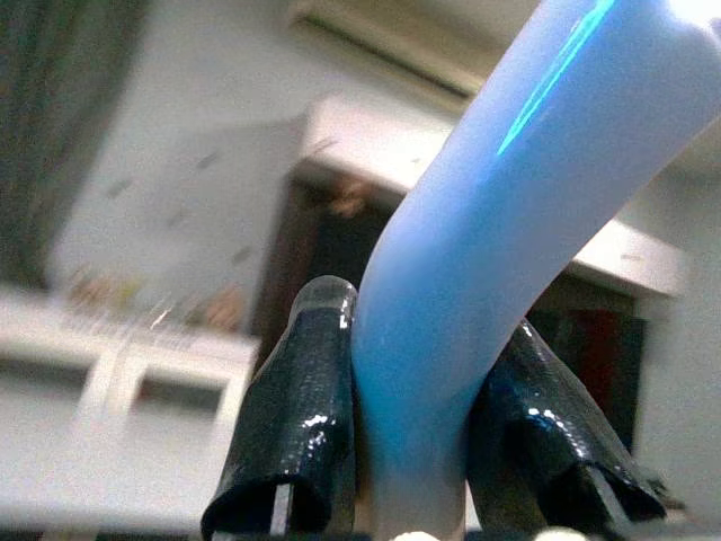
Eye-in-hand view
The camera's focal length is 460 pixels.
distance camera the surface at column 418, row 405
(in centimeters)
6.3 centimeters
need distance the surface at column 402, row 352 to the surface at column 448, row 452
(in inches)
0.7 inches
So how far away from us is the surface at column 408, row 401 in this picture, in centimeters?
6.3 centimeters
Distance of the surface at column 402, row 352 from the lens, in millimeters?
62 millimeters
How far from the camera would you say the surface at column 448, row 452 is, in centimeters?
6.7 centimeters
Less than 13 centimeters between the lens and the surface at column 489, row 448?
yes
